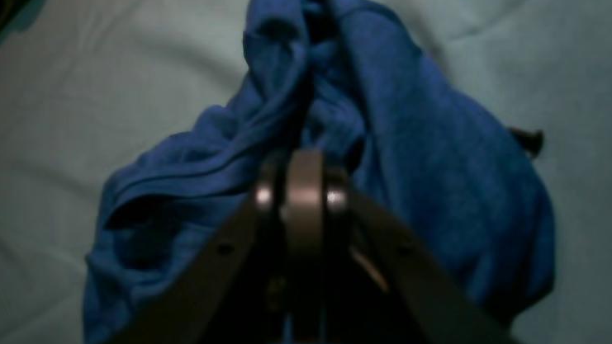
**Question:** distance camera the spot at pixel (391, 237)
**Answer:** Roughly 8.5 centimetres.

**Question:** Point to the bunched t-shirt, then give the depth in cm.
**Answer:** (396, 139), 19.2 centimetres

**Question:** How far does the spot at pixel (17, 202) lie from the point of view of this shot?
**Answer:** The camera is 45.9 centimetres from the spot at pixel (17, 202).

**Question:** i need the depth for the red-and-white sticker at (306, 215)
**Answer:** The camera can't see the red-and-white sticker from here.

